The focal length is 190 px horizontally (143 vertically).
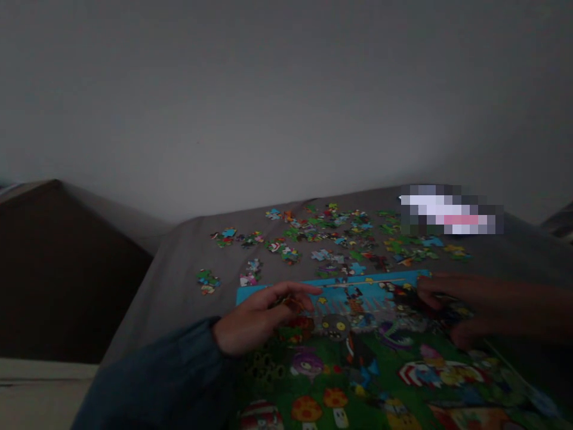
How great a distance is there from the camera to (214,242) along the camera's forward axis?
16.30 inches

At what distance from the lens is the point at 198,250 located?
0.40 m

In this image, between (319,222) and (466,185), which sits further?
(466,185)

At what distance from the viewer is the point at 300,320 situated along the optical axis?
10.52 inches

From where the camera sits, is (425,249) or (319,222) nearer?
(425,249)

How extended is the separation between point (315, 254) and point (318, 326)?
145mm

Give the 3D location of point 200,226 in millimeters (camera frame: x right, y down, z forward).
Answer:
(-223, 39, 468)

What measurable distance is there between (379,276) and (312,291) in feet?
0.44

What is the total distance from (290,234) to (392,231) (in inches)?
7.63

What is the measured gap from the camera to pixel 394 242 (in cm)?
37.4

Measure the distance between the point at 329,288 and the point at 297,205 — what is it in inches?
10.00

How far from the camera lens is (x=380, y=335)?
24.9 cm

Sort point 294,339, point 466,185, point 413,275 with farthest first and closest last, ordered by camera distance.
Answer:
point 466,185 → point 413,275 → point 294,339

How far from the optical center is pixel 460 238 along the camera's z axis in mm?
378

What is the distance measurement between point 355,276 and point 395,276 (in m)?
0.06

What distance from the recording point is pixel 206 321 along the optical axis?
0.20 m

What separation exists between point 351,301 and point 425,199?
33.0cm

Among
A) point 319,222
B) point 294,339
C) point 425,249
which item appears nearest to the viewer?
point 294,339

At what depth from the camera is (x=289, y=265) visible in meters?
0.35

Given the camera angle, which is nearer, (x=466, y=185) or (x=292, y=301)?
(x=292, y=301)

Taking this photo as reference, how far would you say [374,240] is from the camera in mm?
383

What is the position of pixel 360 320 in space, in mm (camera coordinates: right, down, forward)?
(94, 183, 265)

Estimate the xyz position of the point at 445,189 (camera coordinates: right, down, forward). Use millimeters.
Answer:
(401, -86, 552)
